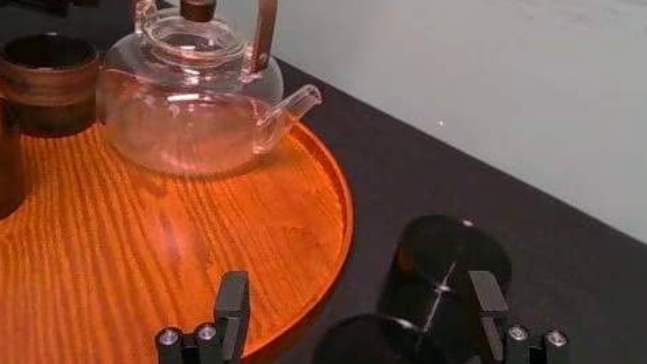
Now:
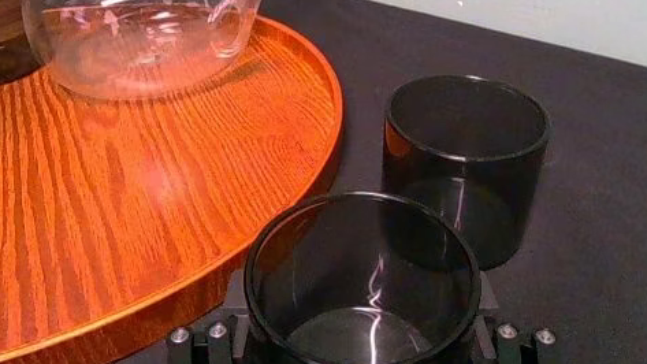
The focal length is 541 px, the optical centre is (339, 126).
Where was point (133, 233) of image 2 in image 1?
[191, 300]
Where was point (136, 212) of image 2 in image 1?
[191, 282]
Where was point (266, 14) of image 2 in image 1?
hidden
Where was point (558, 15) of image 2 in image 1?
[518, 152]
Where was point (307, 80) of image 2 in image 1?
[319, 177]
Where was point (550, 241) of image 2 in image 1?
hidden
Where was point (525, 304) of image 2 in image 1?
out of view
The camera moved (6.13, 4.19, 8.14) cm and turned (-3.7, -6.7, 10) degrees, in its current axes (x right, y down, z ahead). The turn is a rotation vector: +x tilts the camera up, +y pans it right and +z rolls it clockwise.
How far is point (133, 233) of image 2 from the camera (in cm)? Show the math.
Match in image 1: (191, 300)
Lens distortion: small
Without the rotation = (191, 300) rotated by (3.7, 6.7, -10) degrees = (287, 276)
Shift in x = 287 − 133 = 154 px
Pixels from centre = 287 − 339 = -52 px
Depth = (focal length × move right − pixels from centre × move ahead) / shift = (541 × 6.13 − (-52) × 8.14) / 154 = (3316.33 − (-423.28)) / 154 = 3739.61 / 154 = 24.3 cm
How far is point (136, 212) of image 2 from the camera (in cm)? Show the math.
Match in image 1: (191, 282)
Lens distortion: small
Without the rotation = (191, 282) rotated by (3.7, 6.7, -10) degrees = (284, 259)
Shift in x = 284 − 136 = 148 px
Pixels from centre = 284 − 339 = -55 px
Depth = (focal length × move right − pixels from centre × move ahead) / shift = (541 × 6.13 − (-55) × 8.14) / 148 = (3316.33 − (-447.7)) / 148 = 3764.03 / 148 = 25.4 cm
